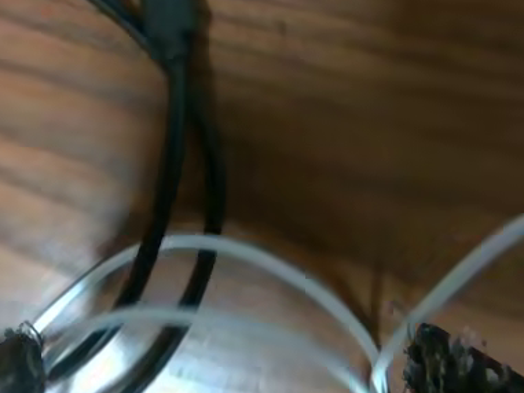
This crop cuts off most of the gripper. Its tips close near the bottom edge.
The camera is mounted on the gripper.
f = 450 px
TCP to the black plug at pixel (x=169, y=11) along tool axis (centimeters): 5
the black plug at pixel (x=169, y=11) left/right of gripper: left
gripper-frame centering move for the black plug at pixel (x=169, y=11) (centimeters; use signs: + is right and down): -1, -7
